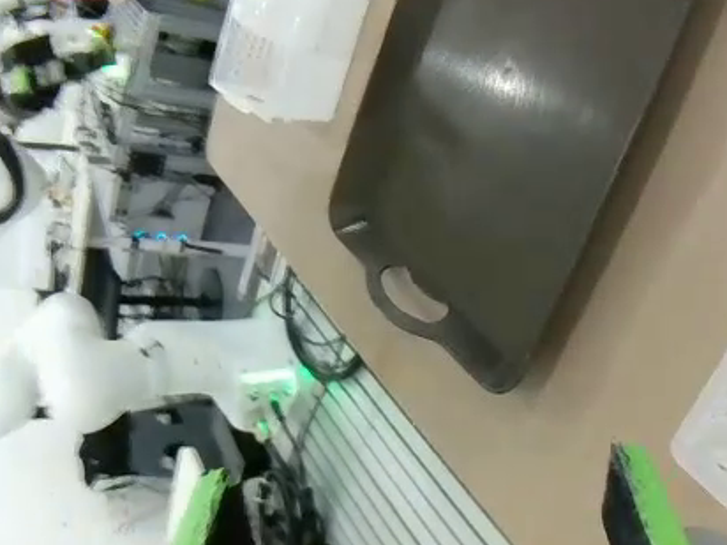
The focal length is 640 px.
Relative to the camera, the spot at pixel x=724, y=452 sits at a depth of 25.7 cm.
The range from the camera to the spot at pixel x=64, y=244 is 242.2 cm.
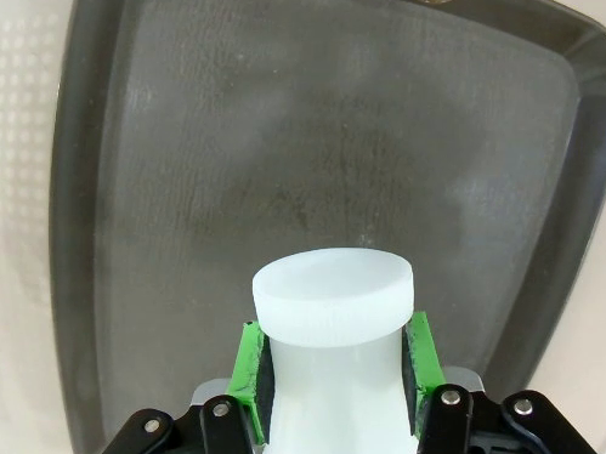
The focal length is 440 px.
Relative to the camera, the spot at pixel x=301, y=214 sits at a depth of 22.6 cm.
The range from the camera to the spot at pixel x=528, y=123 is 20.1 cm.
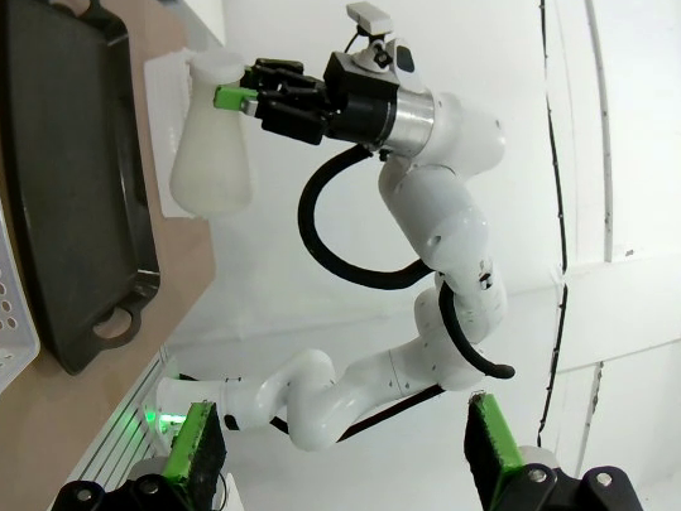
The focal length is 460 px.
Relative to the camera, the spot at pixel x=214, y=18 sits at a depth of 114.8 cm.
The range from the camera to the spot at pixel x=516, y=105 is 150.5 cm.
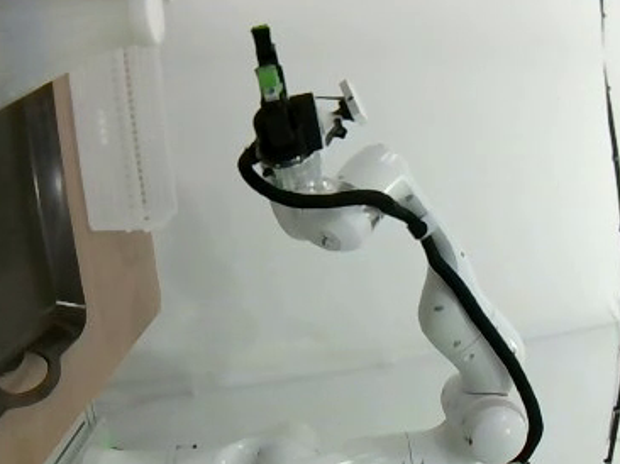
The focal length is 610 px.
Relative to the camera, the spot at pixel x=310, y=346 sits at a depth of 171.6 cm.
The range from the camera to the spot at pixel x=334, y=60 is 154.7 cm.
